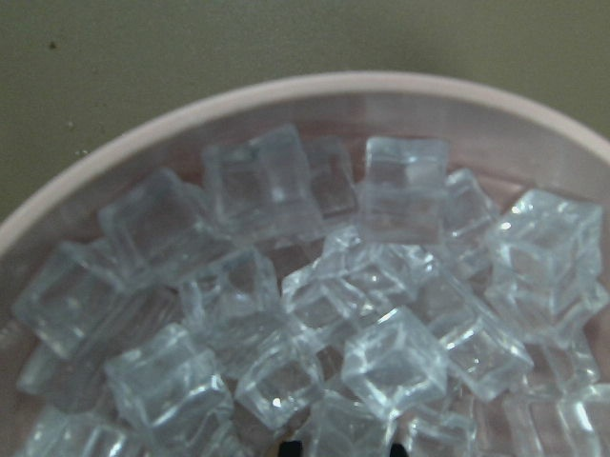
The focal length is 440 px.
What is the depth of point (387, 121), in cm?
10.3
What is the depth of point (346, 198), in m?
0.120
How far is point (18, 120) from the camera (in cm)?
16.4
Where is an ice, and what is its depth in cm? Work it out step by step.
Location: (403, 195)
Edge pixels: (399, 241), (408, 140)
Size in the image = sqrt((408 - 399)^2 + (241 - 140)^2) = 101 px
True size ≈ 2.9 cm
Distance = focal length * true size / size in the image = 440 * 2.9 / 101 = 12.6 cm
